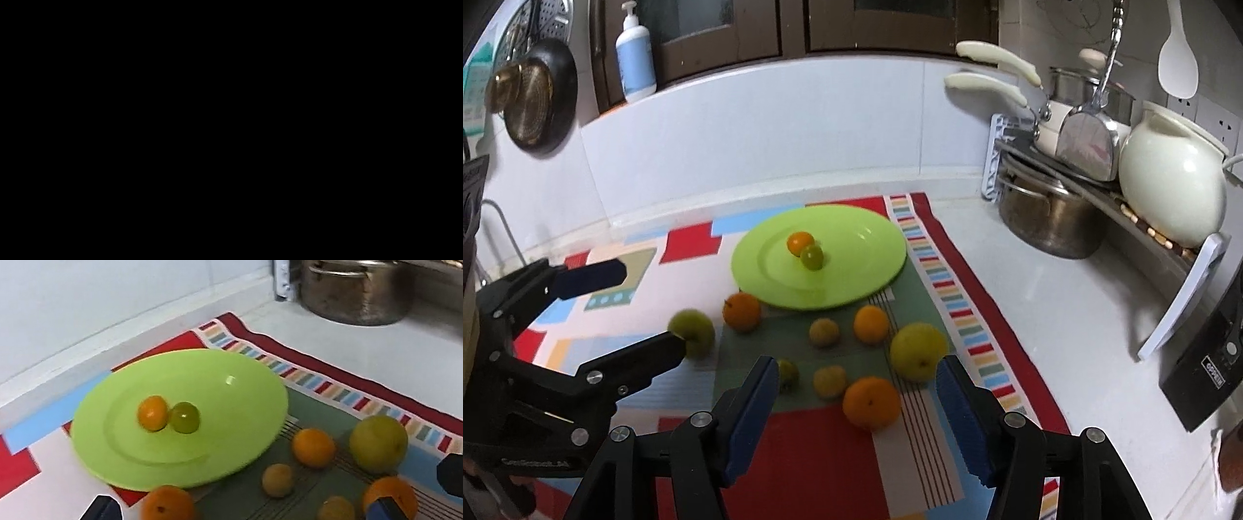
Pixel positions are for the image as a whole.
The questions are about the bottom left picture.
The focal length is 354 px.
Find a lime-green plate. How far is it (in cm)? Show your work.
Pixel: (241, 383)
Edge pixels: (70, 438), (289, 401)
Size in pixels = √((289 - 70)² + (438 - 401)²) = 222 px
True size ≈ 21.8 cm
Distance = focal length · true size / size in pixels = 354 · 21.8 / 222 = 34.8 cm
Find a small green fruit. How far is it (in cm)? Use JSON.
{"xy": [185, 417], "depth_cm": 32.3}
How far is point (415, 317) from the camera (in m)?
0.54
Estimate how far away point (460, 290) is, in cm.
54.0
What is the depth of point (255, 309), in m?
0.58
